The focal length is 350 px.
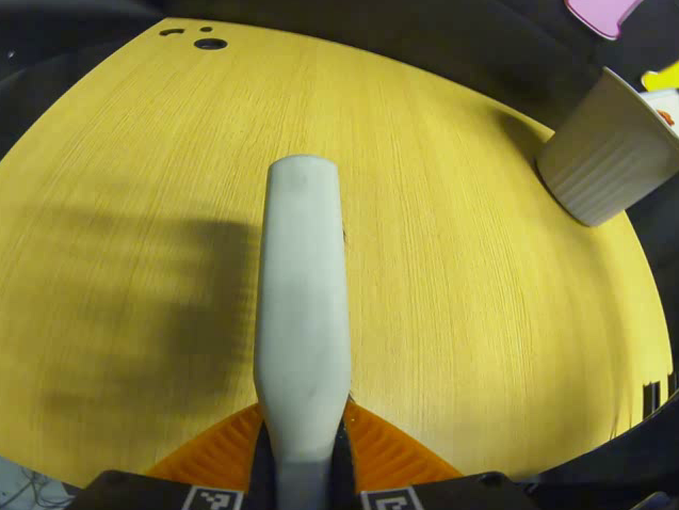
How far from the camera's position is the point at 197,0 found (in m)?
0.40

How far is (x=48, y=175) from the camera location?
224 mm

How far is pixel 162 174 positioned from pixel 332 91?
0.913 ft

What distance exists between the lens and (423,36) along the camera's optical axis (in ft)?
1.57

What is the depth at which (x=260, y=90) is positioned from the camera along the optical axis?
1.237 ft

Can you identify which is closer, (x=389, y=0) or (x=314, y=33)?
(x=389, y=0)

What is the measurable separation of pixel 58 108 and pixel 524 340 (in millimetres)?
601

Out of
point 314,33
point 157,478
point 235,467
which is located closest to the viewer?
point 157,478

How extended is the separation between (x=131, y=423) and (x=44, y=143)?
319 mm

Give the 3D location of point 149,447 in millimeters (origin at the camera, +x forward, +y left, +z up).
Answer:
(161, 117, -142)

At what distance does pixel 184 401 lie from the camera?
7.34 inches

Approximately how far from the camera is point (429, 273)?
30.9 centimetres

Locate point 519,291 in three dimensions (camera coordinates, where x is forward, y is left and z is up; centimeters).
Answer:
(34.1, -20.2, -4.6)

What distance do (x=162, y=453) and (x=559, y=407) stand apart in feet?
1.23

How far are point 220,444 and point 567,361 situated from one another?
381 millimetres

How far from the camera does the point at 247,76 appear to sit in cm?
38.7

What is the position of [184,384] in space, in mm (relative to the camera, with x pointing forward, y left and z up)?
(192, 99, -98)

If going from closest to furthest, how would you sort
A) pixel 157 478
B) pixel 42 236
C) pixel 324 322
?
pixel 157 478 < pixel 324 322 < pixel 42 236

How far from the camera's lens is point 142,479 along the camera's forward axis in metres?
0.06

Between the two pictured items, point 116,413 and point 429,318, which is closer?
point 116,413

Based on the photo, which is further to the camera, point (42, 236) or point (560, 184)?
point (560, 184)

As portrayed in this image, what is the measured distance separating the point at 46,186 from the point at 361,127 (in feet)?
1.18

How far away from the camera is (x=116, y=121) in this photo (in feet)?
0.93
